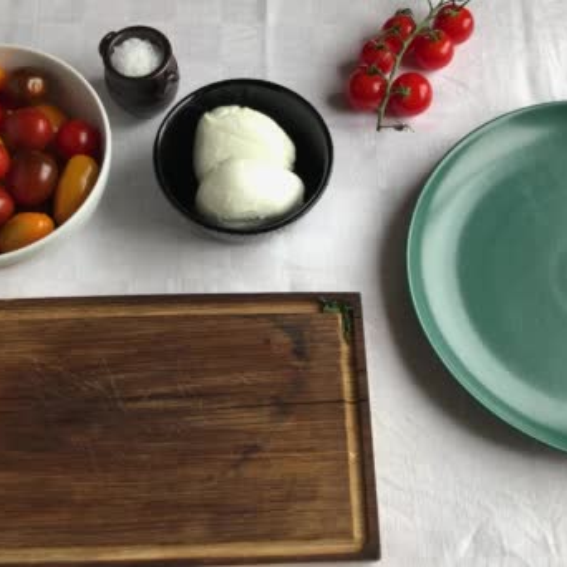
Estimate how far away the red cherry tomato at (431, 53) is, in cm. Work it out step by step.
Endpoints: (408, 51), (454, 50)
True span ~ 4.8 cm
Span in the image = sqrt((454 - 408)**2 + (51 - 50)**2) = 46 px
Focal length ~ 760 px
Distance = focal length * true span / span in the image = 760 * 4.8 / 46 = 79.3 cm
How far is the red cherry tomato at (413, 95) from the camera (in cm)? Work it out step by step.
Endpoints: (409, 71), (409, 117)
True span ~ 4.7 cm
Span in the image = 117 - 71 = 46 px
Distance = focal length * true span / span in the image = 760 * 4.7 / 46 = 77.7 cm
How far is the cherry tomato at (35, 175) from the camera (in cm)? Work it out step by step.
Endpoints: (31, 150), (31, 208)
True span ~ 5.1 cm
Span in the image = 208 - 150 = 58 px
Distance = focal length * true span / span in the image = 760 * 5.1 / 58 = 66.8 cm
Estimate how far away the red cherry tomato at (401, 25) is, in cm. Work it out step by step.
Endpoints: (382, 25), (415, 25)
True span ~ 3.5 cm
Span in the image = 415 - 382 = 33 px
Distance = focal length * true span / span in the image = 760 * 3.5 / 33 = 80.6 cm
